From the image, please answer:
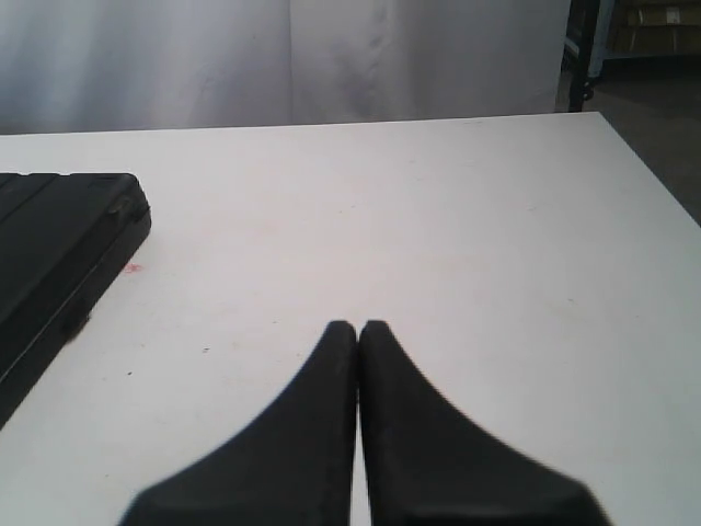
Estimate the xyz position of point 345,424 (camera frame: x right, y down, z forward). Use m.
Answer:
(-0.001, 0.026, 0.078)

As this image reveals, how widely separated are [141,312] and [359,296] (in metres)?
0.163

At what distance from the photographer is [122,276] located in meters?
0.440

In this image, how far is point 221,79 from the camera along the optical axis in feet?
2.701

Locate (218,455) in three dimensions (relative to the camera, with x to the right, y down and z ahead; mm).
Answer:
(-16, 26, 66)

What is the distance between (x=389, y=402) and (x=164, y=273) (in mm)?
392

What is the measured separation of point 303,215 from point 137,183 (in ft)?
0.481

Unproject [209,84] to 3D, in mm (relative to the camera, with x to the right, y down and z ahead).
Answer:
(-214, -239, 830)

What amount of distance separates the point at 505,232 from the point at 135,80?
644 millimetres

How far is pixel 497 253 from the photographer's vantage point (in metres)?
0.440

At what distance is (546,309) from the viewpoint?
38.4cm

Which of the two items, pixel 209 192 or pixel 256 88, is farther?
pixel 256 88

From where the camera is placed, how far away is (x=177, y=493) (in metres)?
0.055

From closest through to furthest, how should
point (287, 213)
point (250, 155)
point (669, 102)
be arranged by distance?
point (287, 213) < point (250, 155) < point (669, 102)

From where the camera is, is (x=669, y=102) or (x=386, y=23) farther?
(x=669, y=102)

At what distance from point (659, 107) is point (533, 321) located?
8.013ft

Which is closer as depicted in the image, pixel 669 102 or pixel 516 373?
pixel 516 373

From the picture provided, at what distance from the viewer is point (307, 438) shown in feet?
0.231

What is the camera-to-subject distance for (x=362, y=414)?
103 millimetres

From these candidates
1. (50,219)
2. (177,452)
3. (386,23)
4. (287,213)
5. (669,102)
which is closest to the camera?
(177,452)

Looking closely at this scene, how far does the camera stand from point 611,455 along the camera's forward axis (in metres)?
0.291

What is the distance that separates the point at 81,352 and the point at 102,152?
0.340m

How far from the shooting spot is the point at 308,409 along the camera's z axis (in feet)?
0.260
